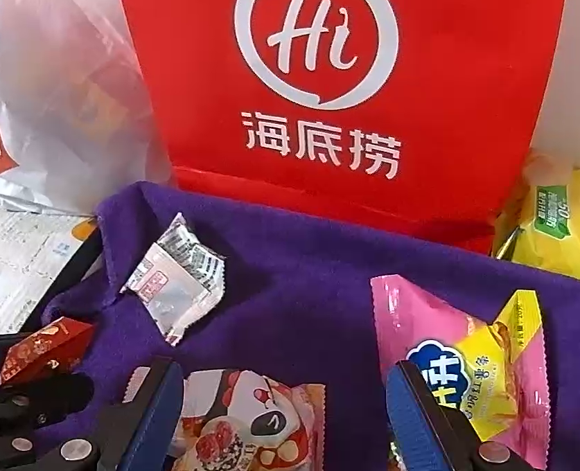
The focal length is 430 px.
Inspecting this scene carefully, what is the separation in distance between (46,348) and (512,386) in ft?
0.652

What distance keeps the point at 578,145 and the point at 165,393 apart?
1.126 ft

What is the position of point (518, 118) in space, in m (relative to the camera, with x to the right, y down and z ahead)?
(0.106, -0.056, 0.173)

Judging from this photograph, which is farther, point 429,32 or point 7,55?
point 7,55

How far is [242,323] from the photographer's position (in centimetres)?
25.5

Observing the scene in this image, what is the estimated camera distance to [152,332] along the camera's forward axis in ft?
0.832

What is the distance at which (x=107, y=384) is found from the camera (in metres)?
0.230

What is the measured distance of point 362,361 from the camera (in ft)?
0.761

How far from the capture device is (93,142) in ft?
0.931

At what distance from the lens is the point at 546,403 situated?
6.83 inches

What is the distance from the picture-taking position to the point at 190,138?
27.0cm

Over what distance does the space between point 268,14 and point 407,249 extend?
0.504ft

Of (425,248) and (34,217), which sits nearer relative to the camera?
(425,248)

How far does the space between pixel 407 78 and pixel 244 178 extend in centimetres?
13.1

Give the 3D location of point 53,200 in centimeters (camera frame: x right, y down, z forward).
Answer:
(-19.5, -3.1, 31.3)

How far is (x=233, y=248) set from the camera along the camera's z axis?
0.292 m

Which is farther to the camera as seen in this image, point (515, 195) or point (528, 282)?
point (515, 195)
